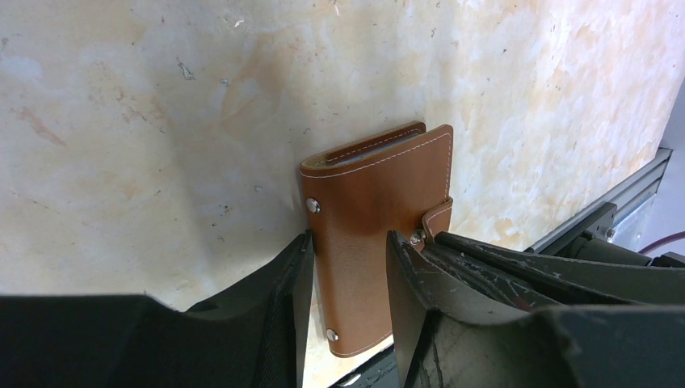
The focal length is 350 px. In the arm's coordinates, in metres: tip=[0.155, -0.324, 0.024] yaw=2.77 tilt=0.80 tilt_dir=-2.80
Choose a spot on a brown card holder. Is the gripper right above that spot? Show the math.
Brown card holder: at (376, 181)
Spot straight below the gripper: (348, 239)
Gap right in the picture ≈ 0.012 m
Gap up in the picture ≈ 0.024 m
Picture right, in the arm's axes = (cos(yaw), sin(yaw)) = (cos(2.77), sin(2.77)) = (-0.932, 0.363)
Picture up, in the arm's axes = (-sin(yaw), cos(yaw)) = (-0.363, -0.932)
Move = gap right × picture right + gap up × picture up = 0.012 × (-0.932, 0.363) + 0.024 × (-0.363, -0.932) = (-0.020, -0.018) m
New position = tip + move = (0.155, -0.324) + (-0.020, -0.018) = (0.135, -0.342) m
Distance to move = √((-0.020)² + (-0.018)²) = 0.027 m
Lined up (within 0.02 m)? 0.027 ≥ 0.02, so no
